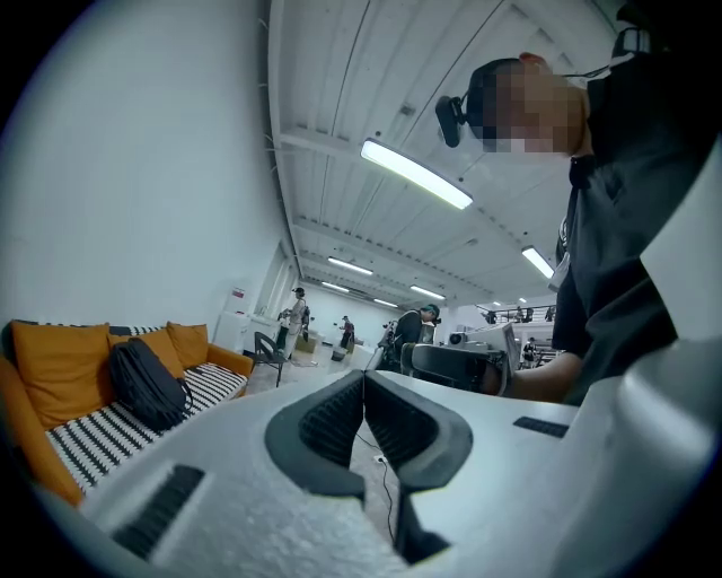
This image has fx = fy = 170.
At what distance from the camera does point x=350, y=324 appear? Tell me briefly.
Seen from the camera, point x=350, y=324 lies at a depth of 484.9cm.
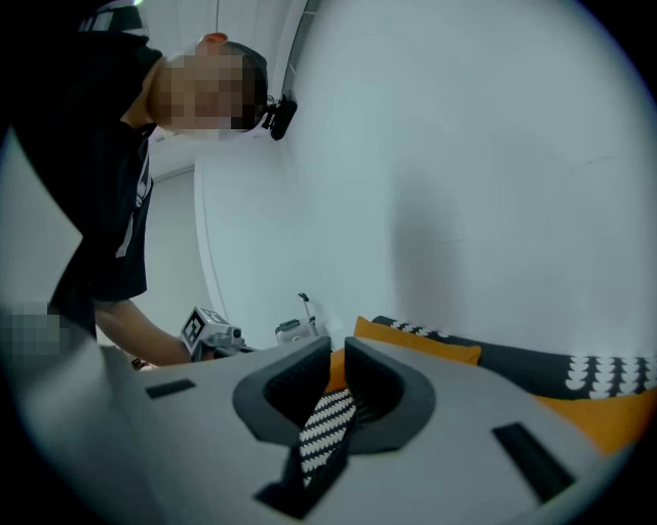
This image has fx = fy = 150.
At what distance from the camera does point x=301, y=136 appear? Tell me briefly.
Seen from the camera, point x=301, y=136 lies at a depth of 108.3cm.
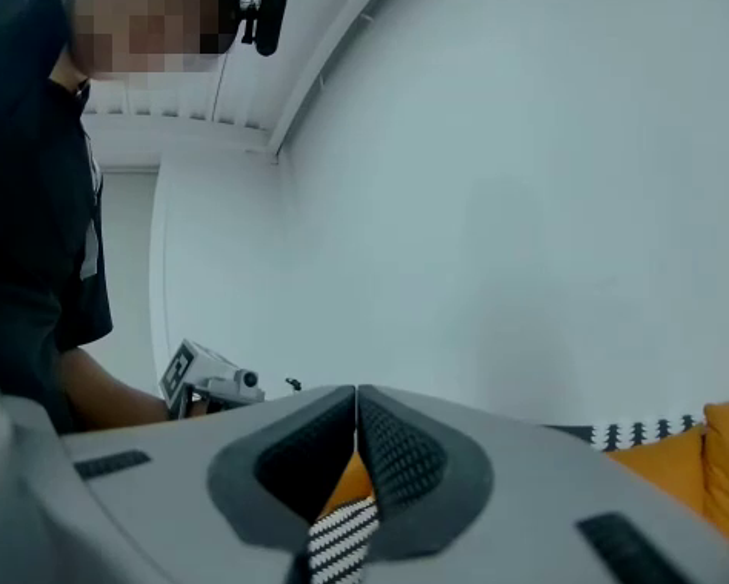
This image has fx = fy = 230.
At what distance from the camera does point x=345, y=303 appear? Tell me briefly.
Seen from the camera, point x=345, y=303 lies at a depth of 122.7cm.
